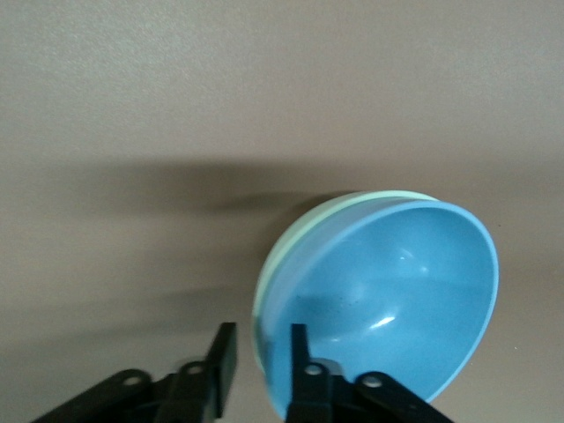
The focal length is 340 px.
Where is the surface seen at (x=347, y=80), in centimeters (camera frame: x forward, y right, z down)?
(19.8, 3.7, -7.8)

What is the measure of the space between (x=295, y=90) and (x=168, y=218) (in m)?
0.102

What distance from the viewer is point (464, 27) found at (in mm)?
208

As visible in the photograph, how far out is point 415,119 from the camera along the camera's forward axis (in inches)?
8.52

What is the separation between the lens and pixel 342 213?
15.9 centimetres

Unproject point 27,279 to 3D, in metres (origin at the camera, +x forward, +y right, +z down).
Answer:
(0.183, -0.139, 0.035)

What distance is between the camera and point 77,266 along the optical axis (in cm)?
18.8

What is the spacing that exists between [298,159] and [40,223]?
0.471 feet

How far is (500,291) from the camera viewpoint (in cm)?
28.0

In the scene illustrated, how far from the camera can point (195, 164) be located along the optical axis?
189mm

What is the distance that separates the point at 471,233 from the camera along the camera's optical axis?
0.181m

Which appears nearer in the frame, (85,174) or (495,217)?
(85,174)

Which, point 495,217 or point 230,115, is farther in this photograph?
point 495,217

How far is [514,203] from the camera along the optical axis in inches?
10.13

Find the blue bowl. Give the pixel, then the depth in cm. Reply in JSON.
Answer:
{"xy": [397, 290], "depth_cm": 21.6}

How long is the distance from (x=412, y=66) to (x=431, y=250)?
0.366 ft

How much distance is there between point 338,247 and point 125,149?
131 mm

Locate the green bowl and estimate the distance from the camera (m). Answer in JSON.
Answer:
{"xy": [278, 258], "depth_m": 0.163}

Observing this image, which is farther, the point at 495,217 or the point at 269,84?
the point at 495,217
